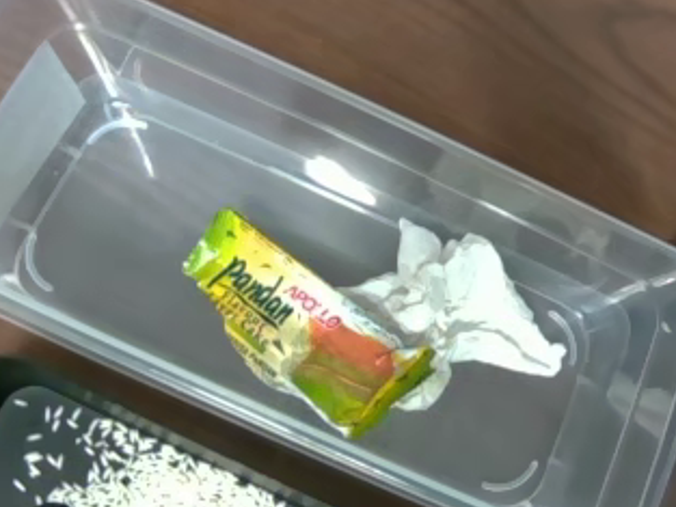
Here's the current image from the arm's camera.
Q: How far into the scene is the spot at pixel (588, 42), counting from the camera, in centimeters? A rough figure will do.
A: 43 centimetres
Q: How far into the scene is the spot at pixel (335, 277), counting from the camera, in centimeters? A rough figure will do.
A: 37 centimetres
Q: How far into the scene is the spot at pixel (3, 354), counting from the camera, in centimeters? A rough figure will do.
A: 36 centimetres
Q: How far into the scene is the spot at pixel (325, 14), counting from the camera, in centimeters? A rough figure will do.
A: 43 centimetres
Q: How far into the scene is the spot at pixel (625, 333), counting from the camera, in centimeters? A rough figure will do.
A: 34 centimetres
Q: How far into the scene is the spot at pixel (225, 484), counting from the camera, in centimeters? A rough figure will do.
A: 34 centimetres
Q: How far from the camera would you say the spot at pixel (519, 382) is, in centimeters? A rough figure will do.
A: 36 centimetres
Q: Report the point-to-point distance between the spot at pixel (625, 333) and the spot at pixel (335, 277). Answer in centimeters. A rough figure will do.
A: 15 centimetres
